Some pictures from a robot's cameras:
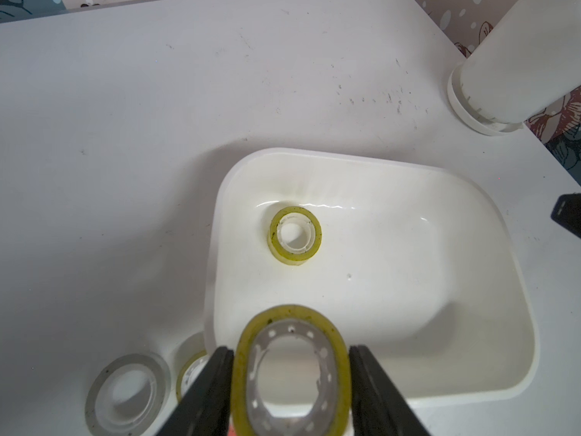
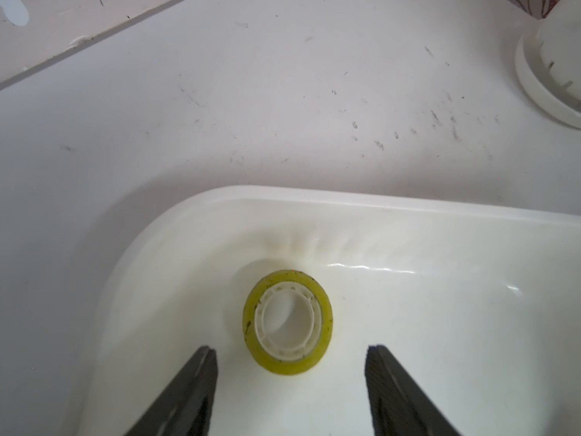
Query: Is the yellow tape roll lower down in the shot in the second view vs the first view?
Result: Yes
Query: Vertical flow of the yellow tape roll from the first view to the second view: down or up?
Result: Down
